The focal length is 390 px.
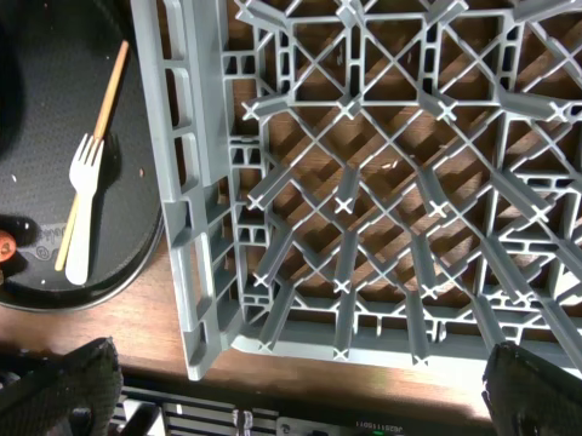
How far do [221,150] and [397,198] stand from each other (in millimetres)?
138

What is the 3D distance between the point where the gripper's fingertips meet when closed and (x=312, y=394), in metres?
0.334

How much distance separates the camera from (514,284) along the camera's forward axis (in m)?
0.233

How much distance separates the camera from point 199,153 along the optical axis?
0.896 ft

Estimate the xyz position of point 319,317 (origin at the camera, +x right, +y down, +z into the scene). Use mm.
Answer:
(27, 92, 364)

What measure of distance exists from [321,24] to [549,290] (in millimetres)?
266

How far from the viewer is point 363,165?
0.302 meters

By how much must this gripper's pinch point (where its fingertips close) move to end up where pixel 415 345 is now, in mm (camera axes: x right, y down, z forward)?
(82, 52, 170)

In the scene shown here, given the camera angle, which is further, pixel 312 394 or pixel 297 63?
pixel 312 394

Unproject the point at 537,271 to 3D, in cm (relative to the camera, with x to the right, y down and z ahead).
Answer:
(18.8, 4.1, 29.2)

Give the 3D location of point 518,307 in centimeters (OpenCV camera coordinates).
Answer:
(18.2, 7.1, 30.7)

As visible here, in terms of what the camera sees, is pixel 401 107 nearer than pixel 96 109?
Yes

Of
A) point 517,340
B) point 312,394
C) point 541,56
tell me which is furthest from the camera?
point 312,394

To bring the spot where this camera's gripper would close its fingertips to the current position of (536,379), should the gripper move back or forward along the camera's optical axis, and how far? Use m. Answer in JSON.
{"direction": "back", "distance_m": 0.020}

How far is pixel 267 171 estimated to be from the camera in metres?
0.318

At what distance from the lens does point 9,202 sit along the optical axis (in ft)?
1.294

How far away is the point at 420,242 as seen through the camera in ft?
0.971

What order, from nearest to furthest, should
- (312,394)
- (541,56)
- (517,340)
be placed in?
(541,56) → (517,340) → (312,394)

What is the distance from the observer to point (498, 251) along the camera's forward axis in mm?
273

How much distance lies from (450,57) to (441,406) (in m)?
0.308

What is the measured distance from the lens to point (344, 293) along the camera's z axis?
1.064ft

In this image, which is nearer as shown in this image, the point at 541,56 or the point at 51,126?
the point at 541,56

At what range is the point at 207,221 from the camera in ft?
0.969

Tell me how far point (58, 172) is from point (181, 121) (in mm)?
178

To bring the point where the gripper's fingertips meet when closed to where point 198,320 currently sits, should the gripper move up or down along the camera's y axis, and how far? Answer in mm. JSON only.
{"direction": "down", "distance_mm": 40}

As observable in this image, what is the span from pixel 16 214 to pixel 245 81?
0.277 m

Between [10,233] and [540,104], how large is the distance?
1.549 ft
